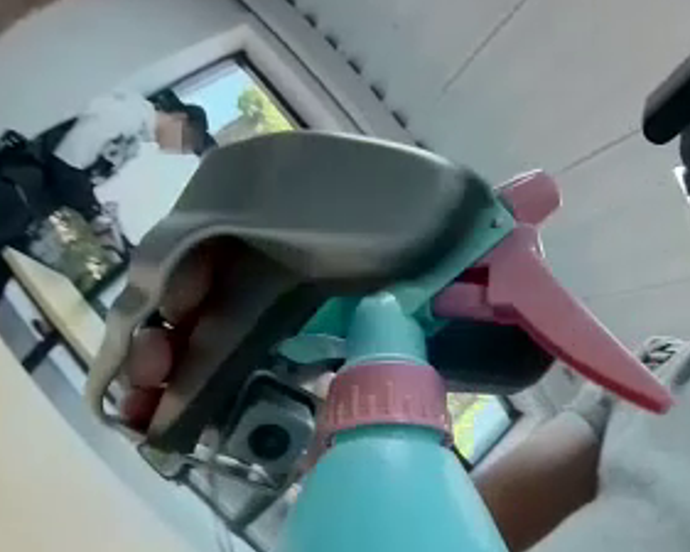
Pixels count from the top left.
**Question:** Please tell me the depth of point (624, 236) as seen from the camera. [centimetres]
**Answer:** Roughly 165.4 centimetres.

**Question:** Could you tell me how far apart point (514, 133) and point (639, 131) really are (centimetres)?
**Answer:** Roughly 64.8 centimetres in a straight line.

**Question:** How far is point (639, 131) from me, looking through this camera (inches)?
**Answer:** 53.8 inches from the camera.

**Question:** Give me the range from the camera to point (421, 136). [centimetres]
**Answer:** About 244.9 centimetres.

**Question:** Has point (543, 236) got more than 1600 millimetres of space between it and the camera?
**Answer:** Yes

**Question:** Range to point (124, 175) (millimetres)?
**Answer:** Estimated at 2434 millimetres.

